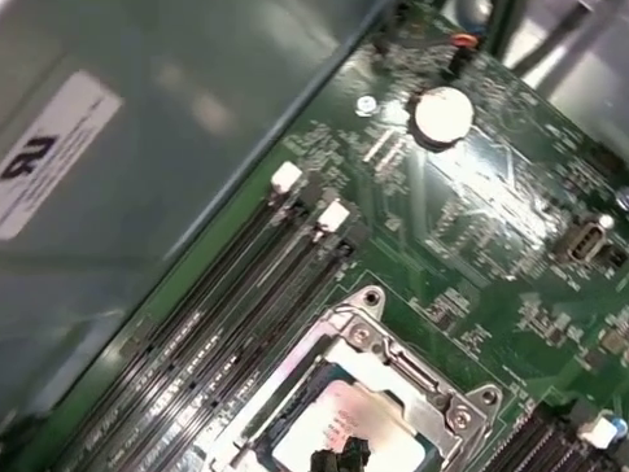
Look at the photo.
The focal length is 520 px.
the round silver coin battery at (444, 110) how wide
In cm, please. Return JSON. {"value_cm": 2.1}
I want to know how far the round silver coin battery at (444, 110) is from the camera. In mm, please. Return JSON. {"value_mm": 181}
